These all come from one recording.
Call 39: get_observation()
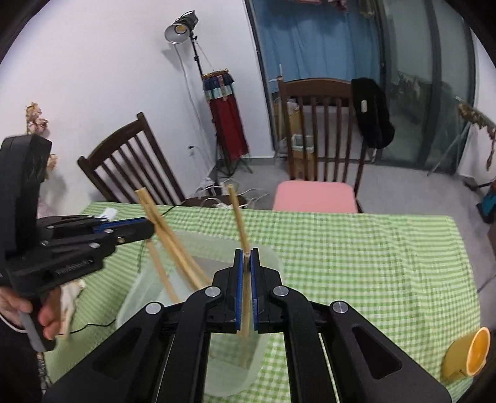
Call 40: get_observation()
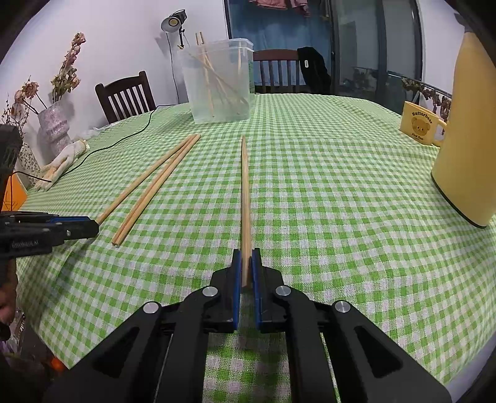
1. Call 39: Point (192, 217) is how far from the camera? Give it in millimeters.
Estimated at 482 millimetres.
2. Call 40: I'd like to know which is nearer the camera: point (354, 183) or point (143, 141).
Point (354, 183).
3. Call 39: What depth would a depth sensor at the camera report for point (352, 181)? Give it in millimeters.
It's about 1494 millimetres away.
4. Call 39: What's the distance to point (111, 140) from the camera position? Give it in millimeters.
627 millimetres.
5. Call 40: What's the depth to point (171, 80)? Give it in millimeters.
Maybe 1454 millimetres.
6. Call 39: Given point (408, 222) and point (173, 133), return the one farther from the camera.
Point (173, 133) is further away.
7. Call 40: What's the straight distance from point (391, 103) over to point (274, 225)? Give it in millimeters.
Around 2553 millimetres.
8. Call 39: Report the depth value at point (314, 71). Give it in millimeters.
It's roughly 2055 millimetres from the lens.
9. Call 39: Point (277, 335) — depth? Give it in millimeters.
I'd say 249 millimetres.
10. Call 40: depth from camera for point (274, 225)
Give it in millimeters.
Point (274, 225) sits about 151 millimetres away.
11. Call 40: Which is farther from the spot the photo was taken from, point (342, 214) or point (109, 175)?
Point (109, 175), I'd say.
